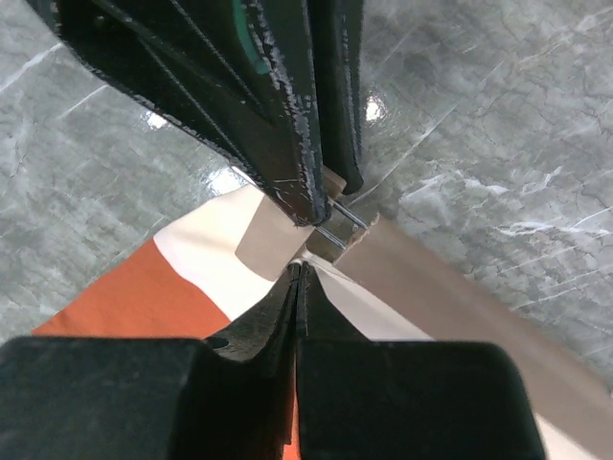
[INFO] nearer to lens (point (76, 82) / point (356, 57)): Point (356, 57)
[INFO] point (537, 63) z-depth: 6 inches
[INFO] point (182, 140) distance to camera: 7 inches
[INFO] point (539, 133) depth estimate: 6 inches
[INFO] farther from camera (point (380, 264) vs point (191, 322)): Point (191, 322)
